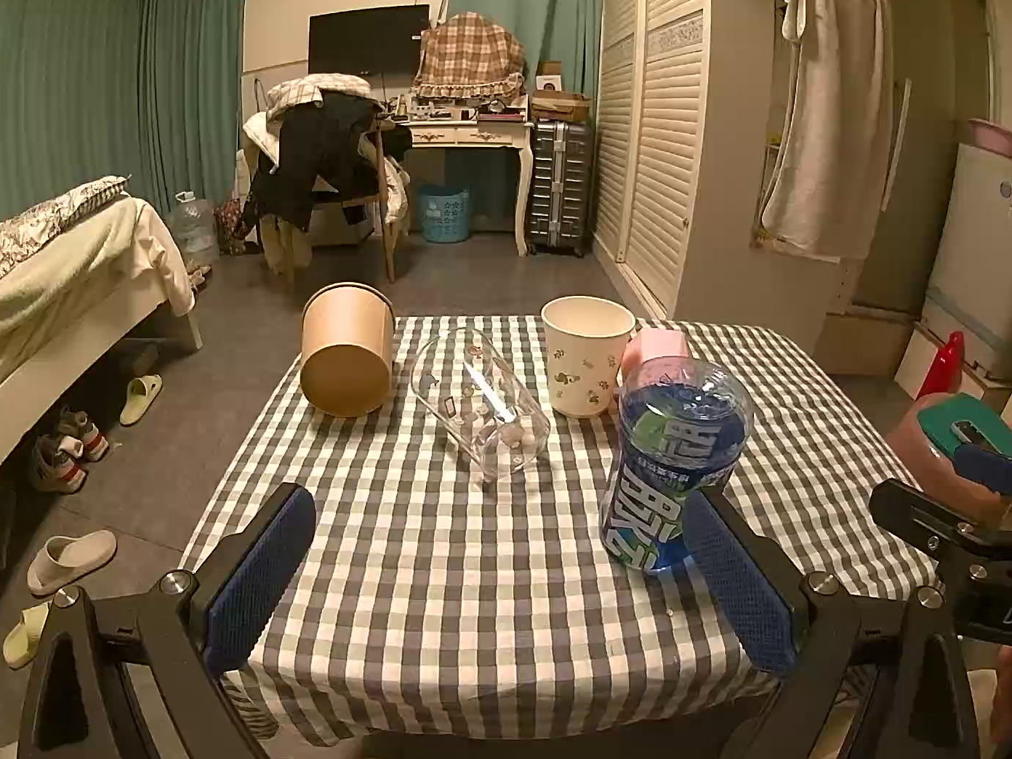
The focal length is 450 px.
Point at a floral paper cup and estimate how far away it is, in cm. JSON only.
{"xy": [586, 358], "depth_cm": 32.3}
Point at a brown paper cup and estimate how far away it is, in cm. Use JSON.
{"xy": [348, 358], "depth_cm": 32.2}
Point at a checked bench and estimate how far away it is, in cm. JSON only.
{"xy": [457, 591], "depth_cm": 22.2}
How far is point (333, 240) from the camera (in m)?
2.283
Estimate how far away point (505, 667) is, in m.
0.183
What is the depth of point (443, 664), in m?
0.183
